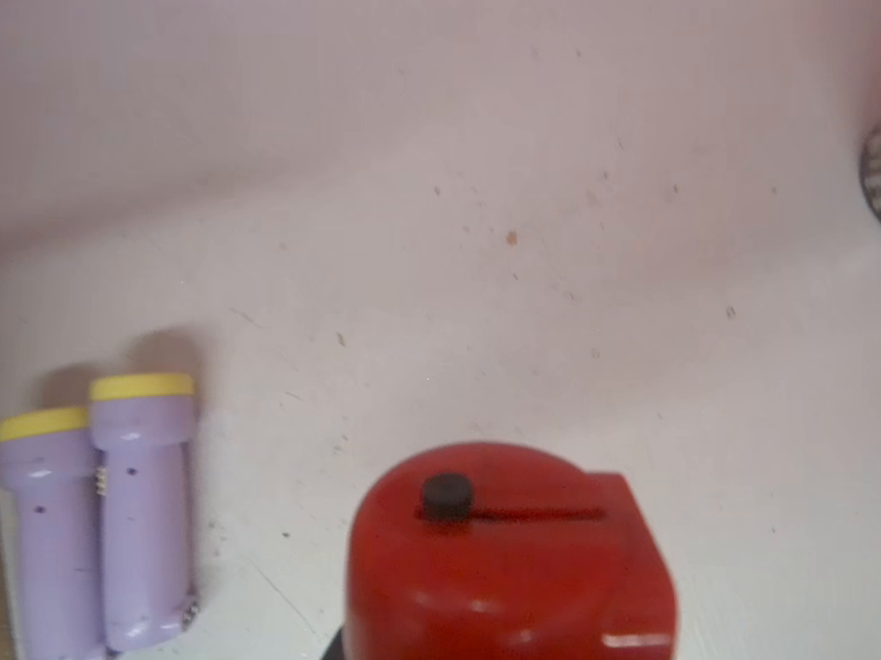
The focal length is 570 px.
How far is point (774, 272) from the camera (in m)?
0.323
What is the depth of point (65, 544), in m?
0.271
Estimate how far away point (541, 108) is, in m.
0.343
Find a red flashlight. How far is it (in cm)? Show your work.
Pixel: (485, 576)
Opposite edges: (344, 640), (676, 640)
Apparent size = 676 - 344 = 332 px
Physical size ≈ 4.0 cm
Distance from the camera = focal length × physical size / apparent size = 570 × 4.0 / 332 = 6.9 cm
